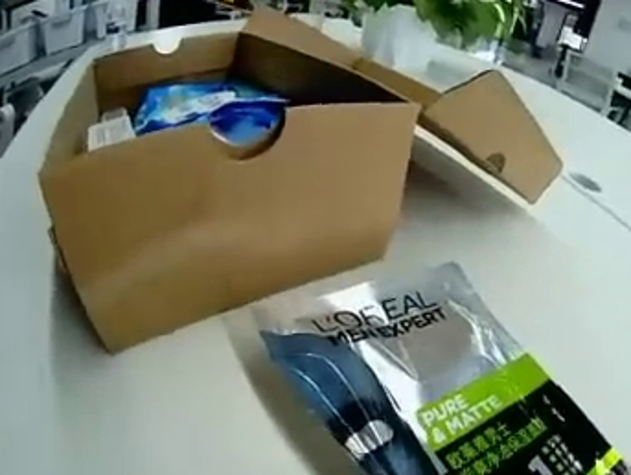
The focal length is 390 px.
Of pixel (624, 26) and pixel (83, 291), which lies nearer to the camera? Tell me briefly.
Pixel (83, 291) is nearer the lens.

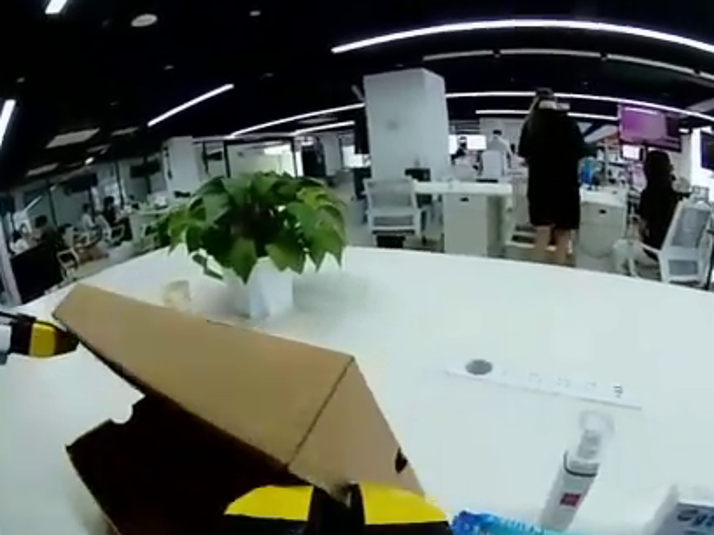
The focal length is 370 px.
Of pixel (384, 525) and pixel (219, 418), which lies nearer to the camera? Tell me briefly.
Pixel (384, 525) is nearer the lens.

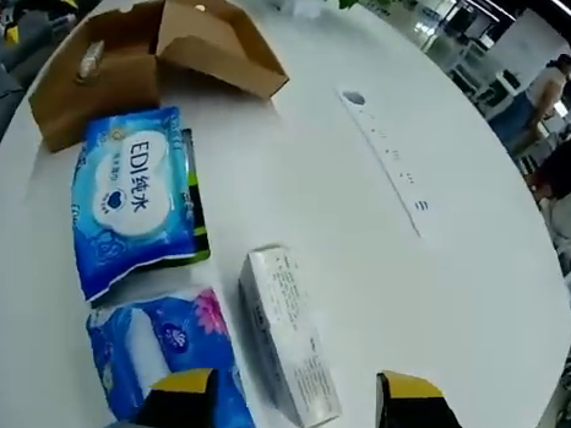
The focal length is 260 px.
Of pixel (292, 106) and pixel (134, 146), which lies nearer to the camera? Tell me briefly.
Pixel (134, 146) is nearer the lens.

